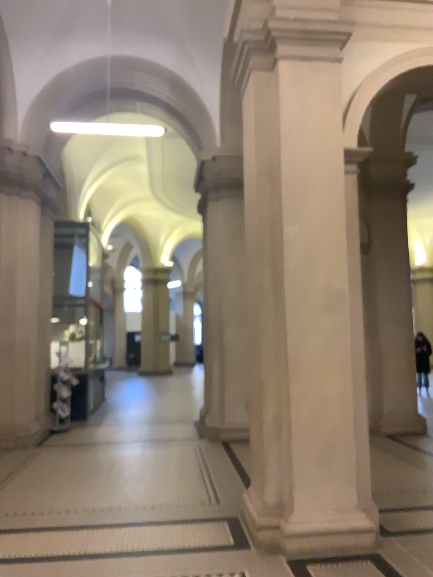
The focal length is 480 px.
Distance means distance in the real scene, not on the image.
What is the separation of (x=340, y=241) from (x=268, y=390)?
1380 mm

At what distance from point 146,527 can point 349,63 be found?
4.40 metres

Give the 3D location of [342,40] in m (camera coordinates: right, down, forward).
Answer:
(1.10, -2.09, 4.19)

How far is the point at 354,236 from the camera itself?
4152mm

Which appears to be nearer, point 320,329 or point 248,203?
point 320,329

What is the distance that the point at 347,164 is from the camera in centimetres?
412

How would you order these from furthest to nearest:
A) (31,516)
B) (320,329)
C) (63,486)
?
(63,486) → (31,516) → (320,329)

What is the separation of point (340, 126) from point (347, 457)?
2782 millimetres

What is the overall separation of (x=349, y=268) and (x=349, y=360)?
30.4 inches

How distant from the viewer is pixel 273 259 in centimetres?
404

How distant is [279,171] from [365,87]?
1190 mm

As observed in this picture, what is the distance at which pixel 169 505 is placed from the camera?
4.48 m

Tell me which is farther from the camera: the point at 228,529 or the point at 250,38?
the point at 250,38

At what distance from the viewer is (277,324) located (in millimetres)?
3936

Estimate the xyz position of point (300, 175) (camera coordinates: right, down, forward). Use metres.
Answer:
(0.70, -0.88, 4.00)

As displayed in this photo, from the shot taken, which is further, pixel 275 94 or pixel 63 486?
pixel 63 486

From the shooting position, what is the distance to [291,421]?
381 cm

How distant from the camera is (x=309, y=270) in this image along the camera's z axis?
3.93 meters

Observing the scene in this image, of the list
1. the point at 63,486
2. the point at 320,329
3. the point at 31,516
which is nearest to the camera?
the point at 320,329

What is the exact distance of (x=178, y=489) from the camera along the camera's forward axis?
4.88 m

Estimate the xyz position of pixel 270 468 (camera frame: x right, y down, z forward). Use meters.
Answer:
(0.45, 1.52, 3.94)

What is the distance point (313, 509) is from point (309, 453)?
0.41 metres

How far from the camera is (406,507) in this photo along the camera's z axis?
14.5ft
